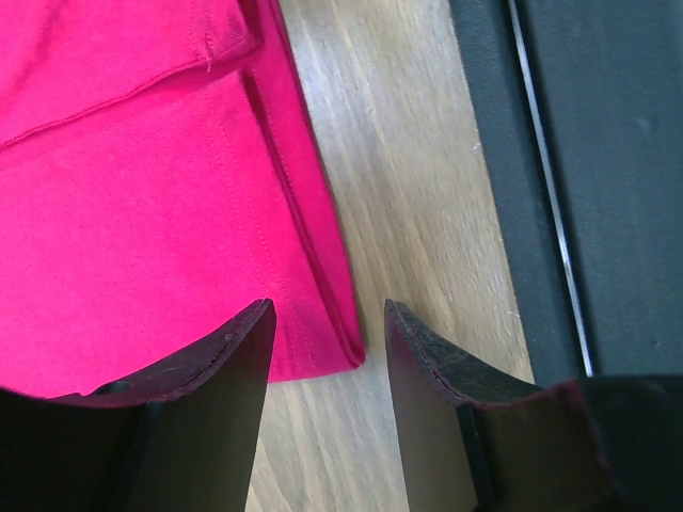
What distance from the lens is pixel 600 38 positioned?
131mm

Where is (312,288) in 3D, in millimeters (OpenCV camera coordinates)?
(-13, 10, 162)

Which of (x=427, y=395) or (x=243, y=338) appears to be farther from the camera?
(x=243, y=338)

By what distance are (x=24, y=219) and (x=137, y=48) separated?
93 mm

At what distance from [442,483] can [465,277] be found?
94mm

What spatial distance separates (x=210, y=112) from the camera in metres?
0.16

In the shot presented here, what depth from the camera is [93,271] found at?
7.23 inches

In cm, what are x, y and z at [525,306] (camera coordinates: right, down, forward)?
(6.6, 1.6, 15.2)

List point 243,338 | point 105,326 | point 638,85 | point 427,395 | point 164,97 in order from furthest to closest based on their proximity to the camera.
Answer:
point 105,326
point 164,97
point 638,85
point 243,338
point 427,395

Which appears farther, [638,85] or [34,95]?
[34,95]

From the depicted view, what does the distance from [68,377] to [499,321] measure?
196 millimetres

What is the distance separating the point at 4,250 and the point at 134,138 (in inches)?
3.47

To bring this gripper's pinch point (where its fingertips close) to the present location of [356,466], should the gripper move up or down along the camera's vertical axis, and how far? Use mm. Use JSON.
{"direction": "down", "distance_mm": 71}

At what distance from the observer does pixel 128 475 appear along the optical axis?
0.06m

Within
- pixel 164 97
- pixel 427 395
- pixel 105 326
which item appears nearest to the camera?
pixel 427 395

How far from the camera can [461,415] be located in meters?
0.06

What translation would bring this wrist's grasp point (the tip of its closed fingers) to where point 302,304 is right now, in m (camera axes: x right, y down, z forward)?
(-0.011, 0.001, 0.016)

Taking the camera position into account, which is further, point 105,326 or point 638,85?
point 105,326

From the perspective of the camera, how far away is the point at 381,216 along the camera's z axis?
156mm

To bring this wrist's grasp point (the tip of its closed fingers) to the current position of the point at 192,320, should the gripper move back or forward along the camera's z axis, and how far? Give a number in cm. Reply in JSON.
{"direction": "forward", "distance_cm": 2.9}

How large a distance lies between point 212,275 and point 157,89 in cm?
7.7

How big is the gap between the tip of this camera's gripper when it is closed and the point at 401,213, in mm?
44

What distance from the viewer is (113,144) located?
0.17 metres

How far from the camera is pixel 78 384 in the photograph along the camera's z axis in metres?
0.20

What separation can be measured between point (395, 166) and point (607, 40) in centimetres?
7.7

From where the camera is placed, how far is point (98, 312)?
18.7cm

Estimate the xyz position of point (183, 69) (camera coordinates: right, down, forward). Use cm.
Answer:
(-6.2, -7.3, 15.8)
